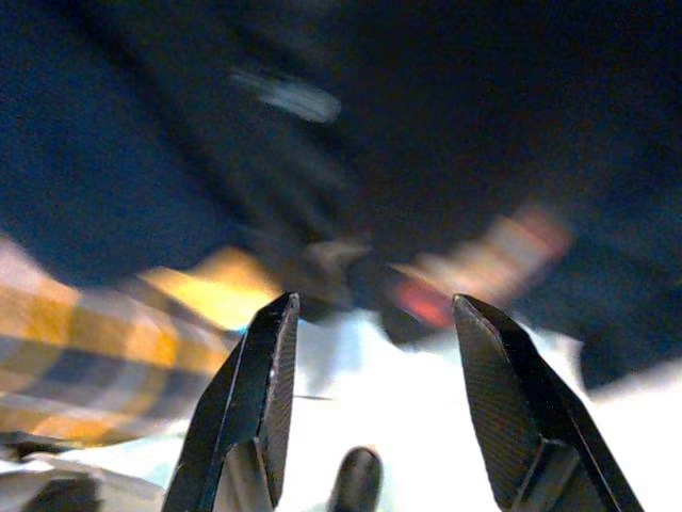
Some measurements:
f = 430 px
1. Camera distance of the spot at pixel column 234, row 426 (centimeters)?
6.9 cm
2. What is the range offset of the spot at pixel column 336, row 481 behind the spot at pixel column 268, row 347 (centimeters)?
54.2 cm
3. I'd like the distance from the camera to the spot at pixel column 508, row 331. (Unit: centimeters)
8.9 cm
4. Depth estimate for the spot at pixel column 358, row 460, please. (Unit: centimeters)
62.6 cm
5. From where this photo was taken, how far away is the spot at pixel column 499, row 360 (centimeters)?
8.5 cm
